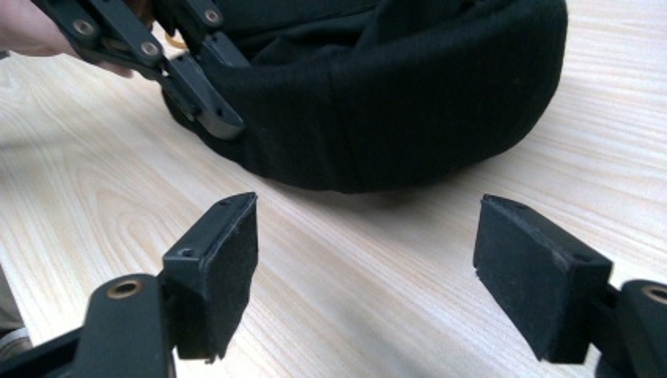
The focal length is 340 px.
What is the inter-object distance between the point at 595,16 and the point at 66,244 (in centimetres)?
43.2

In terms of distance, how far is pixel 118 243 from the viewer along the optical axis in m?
0.213

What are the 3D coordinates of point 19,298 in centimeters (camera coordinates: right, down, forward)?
(-18.2, 6.4, 19.8)

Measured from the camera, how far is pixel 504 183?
18.9cm

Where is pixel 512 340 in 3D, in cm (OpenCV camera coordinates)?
(7.3, 6.2, 13.8)

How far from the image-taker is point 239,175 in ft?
0.763

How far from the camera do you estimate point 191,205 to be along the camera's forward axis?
22.2cm

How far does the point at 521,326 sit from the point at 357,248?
0.105m

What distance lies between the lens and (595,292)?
0.065 metres

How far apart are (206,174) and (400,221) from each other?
0.140 meters

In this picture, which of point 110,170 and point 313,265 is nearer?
point 313,265

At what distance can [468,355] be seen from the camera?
138 mm

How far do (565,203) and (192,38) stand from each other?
0.708ft

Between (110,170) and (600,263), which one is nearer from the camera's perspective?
(600,263)

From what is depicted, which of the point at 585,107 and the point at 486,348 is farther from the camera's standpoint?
the point at 585,107

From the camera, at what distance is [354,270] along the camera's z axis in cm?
17.2

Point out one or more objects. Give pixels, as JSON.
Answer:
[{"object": "cap", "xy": [409, 87]}]

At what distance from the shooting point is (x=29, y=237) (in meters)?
0.231
